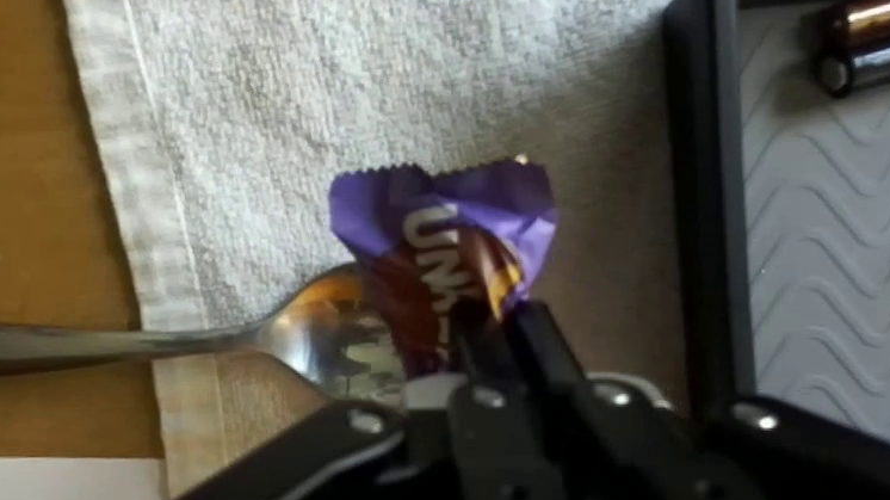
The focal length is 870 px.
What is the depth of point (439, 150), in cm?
22.5
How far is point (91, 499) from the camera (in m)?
0.228
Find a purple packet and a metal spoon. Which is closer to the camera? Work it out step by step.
Purple packet: pixel (445, 233), depth ≈ 16.1 cm
Metal spoon: pixel (323, 334), depth ≈ 22.1 cm
Compare the depths: 16.1 < 22.1
Closer: purple packet
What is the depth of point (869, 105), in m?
0.227
